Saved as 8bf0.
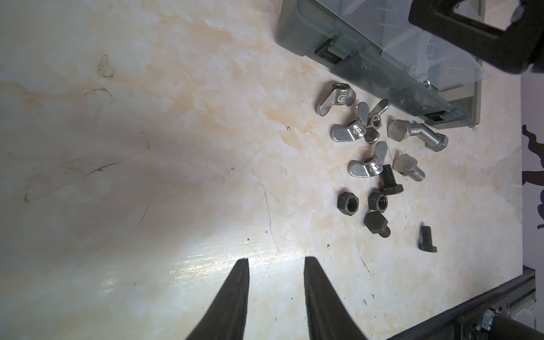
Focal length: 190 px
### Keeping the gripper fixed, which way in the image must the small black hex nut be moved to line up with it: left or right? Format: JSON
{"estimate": "left"}

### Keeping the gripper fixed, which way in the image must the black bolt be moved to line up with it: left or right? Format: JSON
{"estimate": "left"}

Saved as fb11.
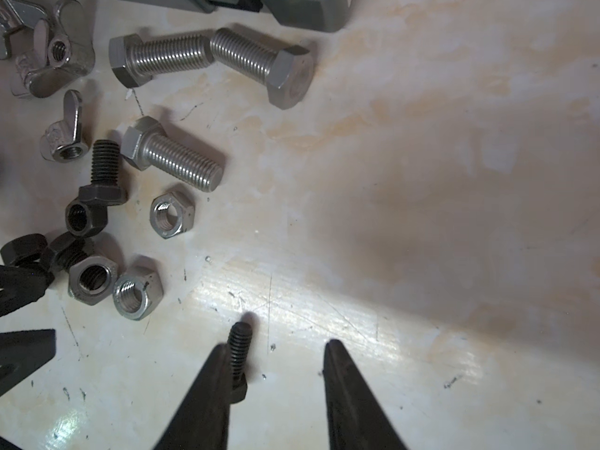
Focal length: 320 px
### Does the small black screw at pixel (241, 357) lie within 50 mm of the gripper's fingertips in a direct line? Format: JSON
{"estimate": false}

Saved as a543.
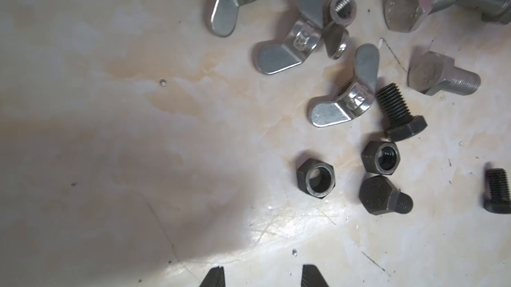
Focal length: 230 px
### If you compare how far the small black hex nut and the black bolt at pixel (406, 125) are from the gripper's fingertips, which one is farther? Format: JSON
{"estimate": "black bolt"}

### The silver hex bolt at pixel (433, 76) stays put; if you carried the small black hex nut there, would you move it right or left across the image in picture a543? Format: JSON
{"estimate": "right"}

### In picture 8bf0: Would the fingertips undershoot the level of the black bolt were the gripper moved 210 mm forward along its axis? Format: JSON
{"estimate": false}

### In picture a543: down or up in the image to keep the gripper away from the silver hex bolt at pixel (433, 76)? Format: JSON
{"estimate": "down"}

